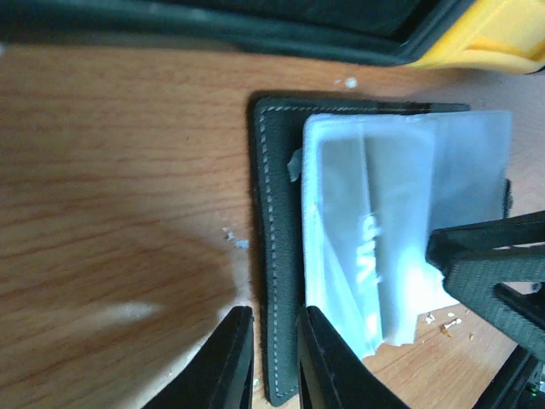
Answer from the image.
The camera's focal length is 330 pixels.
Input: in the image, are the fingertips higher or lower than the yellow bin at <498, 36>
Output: lower
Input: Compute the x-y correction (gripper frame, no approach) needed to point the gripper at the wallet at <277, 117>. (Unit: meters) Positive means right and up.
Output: [0.001, 0.054]
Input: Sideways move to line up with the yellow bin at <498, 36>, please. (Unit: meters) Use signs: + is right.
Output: 0.076
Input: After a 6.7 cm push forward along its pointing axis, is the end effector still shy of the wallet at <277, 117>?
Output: no
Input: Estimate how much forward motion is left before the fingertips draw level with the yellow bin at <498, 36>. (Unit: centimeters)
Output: 5.5
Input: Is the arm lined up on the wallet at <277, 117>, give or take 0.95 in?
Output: no
